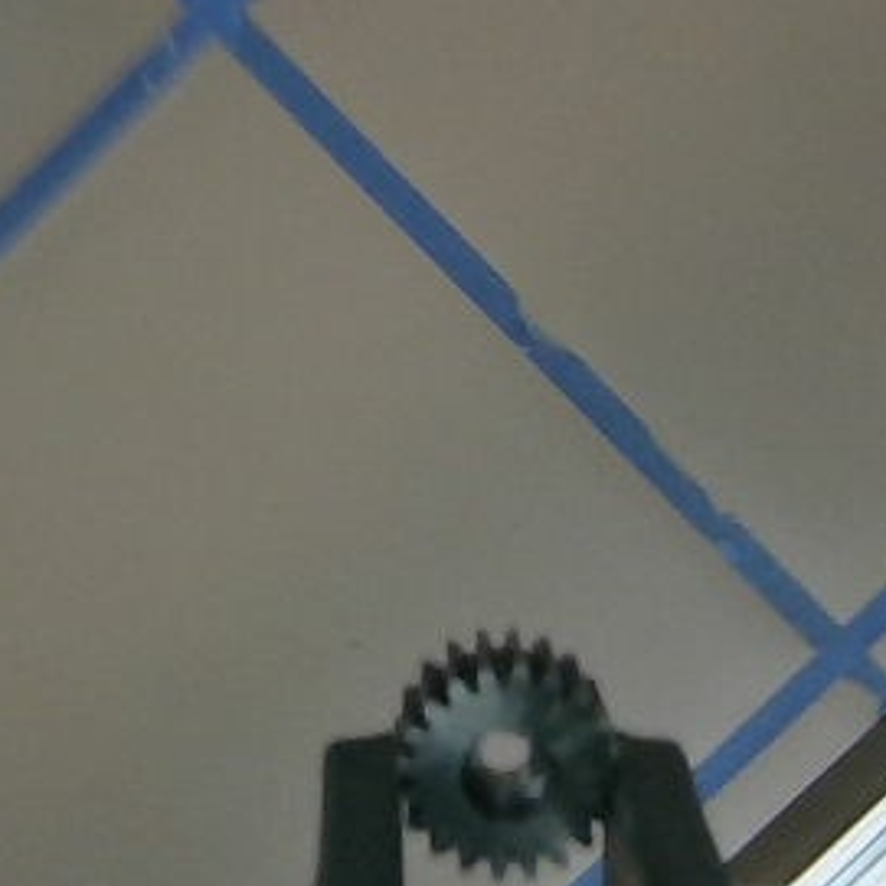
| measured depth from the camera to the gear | 15.7 cm. |
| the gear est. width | 2.1 cm. |
